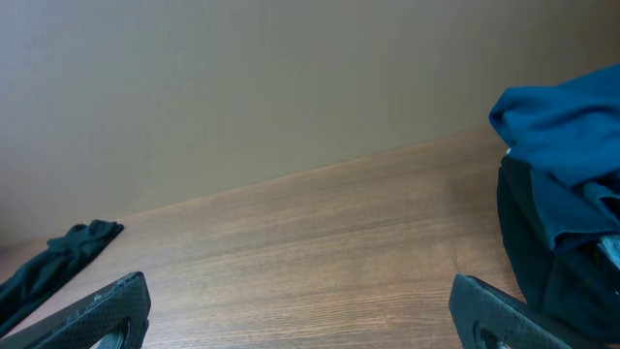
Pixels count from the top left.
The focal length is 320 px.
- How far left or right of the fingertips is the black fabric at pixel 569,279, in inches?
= right 8.0
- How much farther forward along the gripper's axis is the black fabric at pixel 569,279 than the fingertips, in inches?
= 4.6
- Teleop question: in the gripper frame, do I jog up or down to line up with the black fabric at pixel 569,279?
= down
